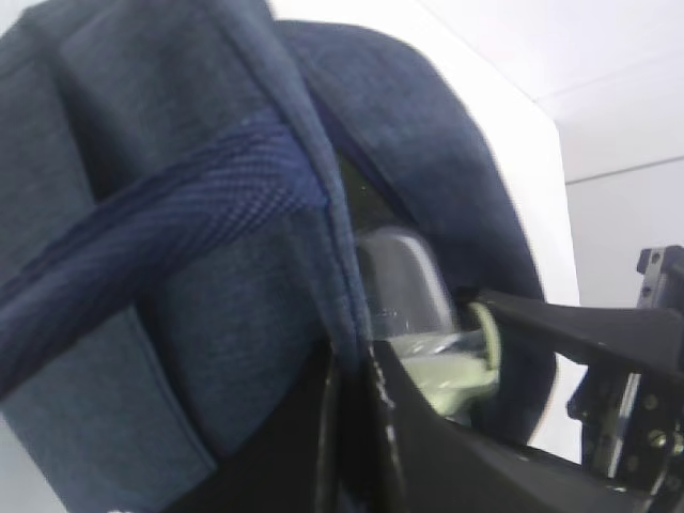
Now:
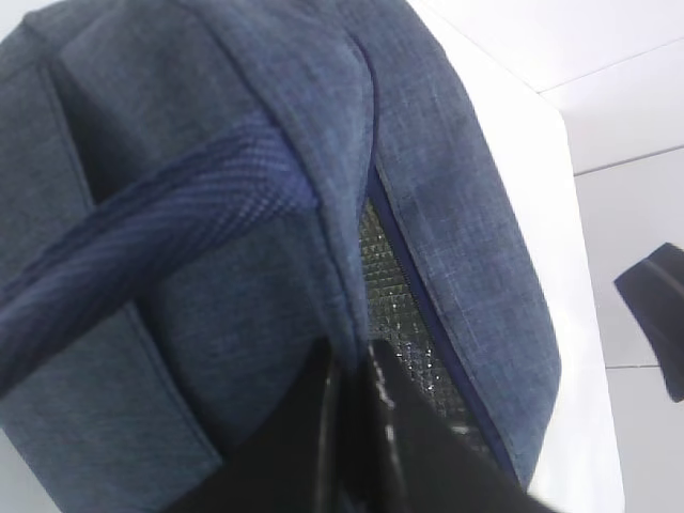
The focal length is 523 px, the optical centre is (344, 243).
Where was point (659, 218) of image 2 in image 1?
[648, 230]
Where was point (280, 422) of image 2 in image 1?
on the gripper
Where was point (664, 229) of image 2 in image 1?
[652, 240]
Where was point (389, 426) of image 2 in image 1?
on the gripper
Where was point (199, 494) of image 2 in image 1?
on the gripper
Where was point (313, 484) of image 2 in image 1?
on the gripper
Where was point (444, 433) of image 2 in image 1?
on the gripper
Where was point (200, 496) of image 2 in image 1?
on the gripper
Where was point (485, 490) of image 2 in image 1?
on the gripper
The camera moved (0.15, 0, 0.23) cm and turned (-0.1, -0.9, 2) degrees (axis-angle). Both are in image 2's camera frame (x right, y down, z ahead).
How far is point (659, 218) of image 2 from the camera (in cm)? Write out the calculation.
In image 1: (648, 230)
Lens distortion: small
With the camera's turn undone = (648, 230) rotated by (0.1, 0.9, -2) degrees = (658, 218)
Disparity in x = 658 - 659 = -1 px, too small to triangulate
Depth by eye ~ 76.6 cm
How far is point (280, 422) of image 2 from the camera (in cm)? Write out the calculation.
In image 1: it moves with the camera, so can't triangulate
Depth by eye ~ 8.2 cm
